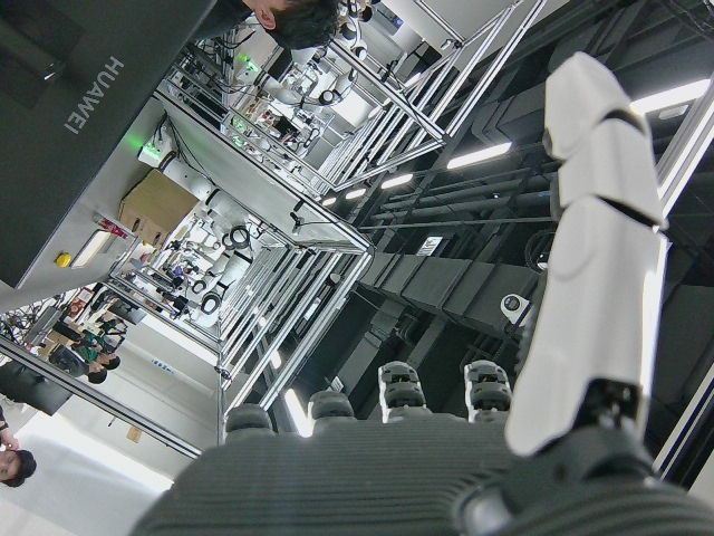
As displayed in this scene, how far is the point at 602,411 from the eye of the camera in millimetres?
81

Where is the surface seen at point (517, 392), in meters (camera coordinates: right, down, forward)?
(0.029, 0.022, 0.093)

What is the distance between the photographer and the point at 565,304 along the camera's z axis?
0.297 feet

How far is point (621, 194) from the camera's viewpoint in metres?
0.096

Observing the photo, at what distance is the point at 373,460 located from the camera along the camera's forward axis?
9.6 cm

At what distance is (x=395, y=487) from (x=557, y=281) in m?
0.047

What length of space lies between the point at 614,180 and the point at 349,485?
0.075 meters

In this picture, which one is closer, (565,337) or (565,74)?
(565,337)

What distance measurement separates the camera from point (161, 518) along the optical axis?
9.3 centimetres

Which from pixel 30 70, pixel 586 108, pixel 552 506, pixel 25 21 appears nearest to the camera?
pixel 552 506

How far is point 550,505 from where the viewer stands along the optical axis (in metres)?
0.075

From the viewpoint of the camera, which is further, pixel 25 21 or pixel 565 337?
pixel 25 21

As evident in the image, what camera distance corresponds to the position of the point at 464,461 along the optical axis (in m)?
0.095

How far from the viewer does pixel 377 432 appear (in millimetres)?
104

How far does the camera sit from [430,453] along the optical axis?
9.7 cm

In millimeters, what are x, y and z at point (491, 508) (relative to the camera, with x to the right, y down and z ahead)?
(21, 37, 82)

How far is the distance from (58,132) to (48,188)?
70mm

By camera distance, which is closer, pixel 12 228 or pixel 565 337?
pixel 565 337

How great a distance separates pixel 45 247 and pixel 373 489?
697 millimetres

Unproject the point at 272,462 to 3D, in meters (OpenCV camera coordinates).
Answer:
(-0.016, 0.035, 0.096)

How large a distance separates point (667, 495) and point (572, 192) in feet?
0.183

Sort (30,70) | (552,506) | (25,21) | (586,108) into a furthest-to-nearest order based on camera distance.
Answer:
(25,21)
(30,70)
(586,108)
(552,506)

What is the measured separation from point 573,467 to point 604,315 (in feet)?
0.081
